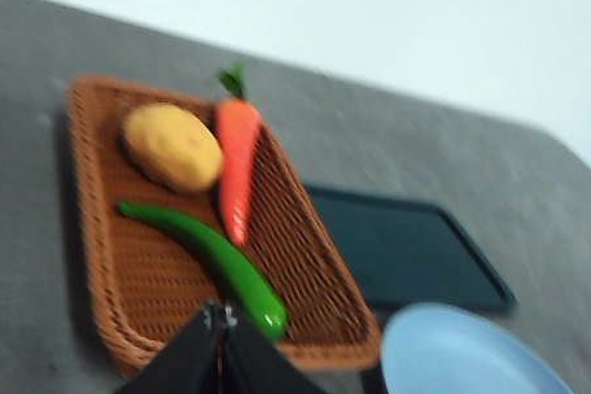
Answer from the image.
How far into the scene is the red-orange carrot, counting from the camera in inches? Reply in plain English. -> The z-distance from the camera to the red-orange carrot is 19.6 in.
How long is a straight line from the fingertips to the round orange-brown potato in inches? Reply in plain English. -> The straight-line distance between the gripper tips and the round orange-brown potato is 13.9 in.
If the gripper moves 5 in in the direction it points, is it still short of the pepper, or not? -> yes
